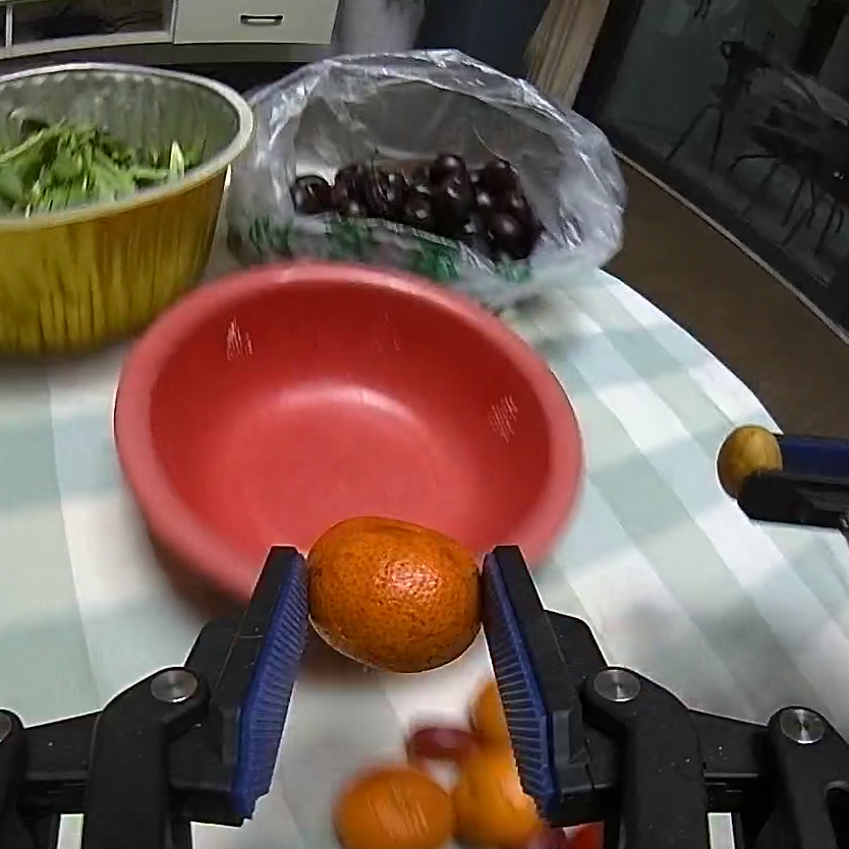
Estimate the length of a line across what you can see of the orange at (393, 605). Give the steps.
Actual span ≈ 3.0 cm
Opposite edges: (393, 520), (393, 671)
Span in pixels = 671 − 520 = 151 px
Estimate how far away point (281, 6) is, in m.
1.621
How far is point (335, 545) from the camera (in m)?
0.122
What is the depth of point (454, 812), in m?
0.180
